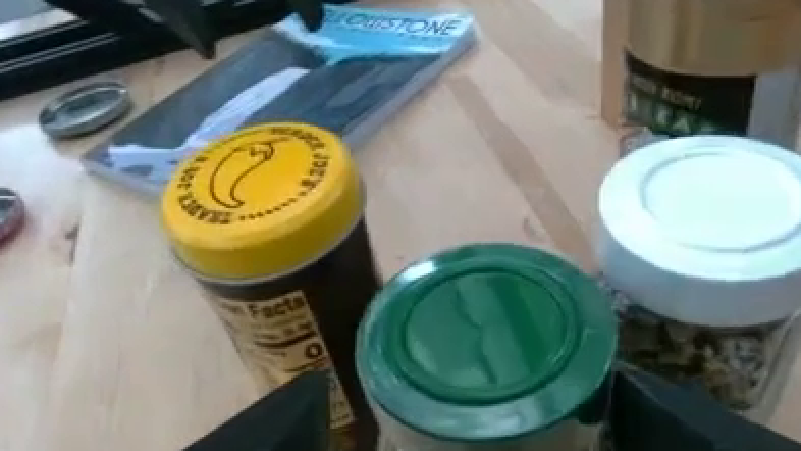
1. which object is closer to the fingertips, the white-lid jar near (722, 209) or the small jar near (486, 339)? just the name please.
the small jar
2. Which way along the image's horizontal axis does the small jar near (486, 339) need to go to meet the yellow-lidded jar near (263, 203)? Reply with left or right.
left
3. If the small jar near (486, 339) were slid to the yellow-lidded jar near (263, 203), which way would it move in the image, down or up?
up
